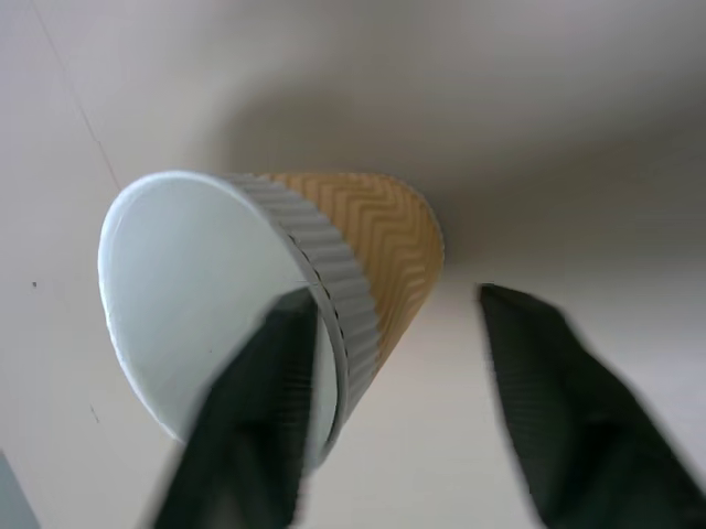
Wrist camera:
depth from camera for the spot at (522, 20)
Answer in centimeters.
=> 13.7 centimeters
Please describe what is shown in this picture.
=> A white and tan paper cup with a ridged exterior lies on its side on a pale surface, with one of two dark gripper fingers extending over its opening.
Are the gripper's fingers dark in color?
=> Yes, they are dark.
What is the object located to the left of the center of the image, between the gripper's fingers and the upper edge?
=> It is a disposable paper cup lying on its side.
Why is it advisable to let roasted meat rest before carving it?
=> Resting allows the juices to redistribute, so that less liquid is lost when the meat is cut.
